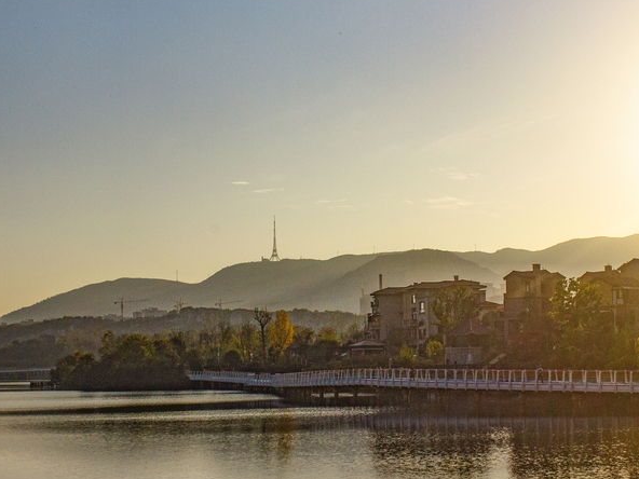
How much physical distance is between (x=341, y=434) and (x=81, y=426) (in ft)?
77.7

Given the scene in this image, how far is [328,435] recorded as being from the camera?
6206 centimetres

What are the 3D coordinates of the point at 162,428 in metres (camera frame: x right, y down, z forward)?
(-12.06, 14.62, 69.63)

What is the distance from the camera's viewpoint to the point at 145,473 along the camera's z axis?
44.5m

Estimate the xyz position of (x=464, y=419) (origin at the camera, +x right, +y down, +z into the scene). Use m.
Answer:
(11.61, 14.38, 70.85)

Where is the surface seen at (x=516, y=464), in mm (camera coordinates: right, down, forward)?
(9630, 11013, 43176)

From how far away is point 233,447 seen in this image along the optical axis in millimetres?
54677

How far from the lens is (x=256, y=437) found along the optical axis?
60624mm

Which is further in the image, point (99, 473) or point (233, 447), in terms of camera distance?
point (233, 447)

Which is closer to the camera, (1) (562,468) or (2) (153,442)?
(1) (562,468)

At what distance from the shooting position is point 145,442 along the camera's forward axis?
194 feet

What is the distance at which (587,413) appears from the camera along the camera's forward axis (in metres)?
66.9

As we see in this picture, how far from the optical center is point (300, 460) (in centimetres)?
4775

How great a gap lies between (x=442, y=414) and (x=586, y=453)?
103ft

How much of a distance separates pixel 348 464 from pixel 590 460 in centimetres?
1212

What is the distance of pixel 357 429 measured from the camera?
65.7 m

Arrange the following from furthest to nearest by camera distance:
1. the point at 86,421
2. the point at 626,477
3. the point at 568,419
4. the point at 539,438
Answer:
the point at 86,421, the point at 568,419, the point at 539,438, the point at 626,477

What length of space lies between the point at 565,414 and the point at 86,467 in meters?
37.5

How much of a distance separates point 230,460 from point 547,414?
30976mm

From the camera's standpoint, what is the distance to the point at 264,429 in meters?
66.7

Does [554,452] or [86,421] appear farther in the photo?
[86,421]

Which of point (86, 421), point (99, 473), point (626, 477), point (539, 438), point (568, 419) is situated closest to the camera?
point (626, 477)

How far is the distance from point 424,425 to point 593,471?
27.7 meters
